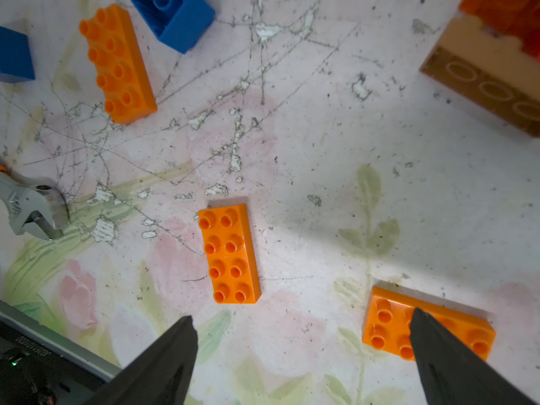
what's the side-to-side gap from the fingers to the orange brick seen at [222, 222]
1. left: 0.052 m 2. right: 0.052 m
1
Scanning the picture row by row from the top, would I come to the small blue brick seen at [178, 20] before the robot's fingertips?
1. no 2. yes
2
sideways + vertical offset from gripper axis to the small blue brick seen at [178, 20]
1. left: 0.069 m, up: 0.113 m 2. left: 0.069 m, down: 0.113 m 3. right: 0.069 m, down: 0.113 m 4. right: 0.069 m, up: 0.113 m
1
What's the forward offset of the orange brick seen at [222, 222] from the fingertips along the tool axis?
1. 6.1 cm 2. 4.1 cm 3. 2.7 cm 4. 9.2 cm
1
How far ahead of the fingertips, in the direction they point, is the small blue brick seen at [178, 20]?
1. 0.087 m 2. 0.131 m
1
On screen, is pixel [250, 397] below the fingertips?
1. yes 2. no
1
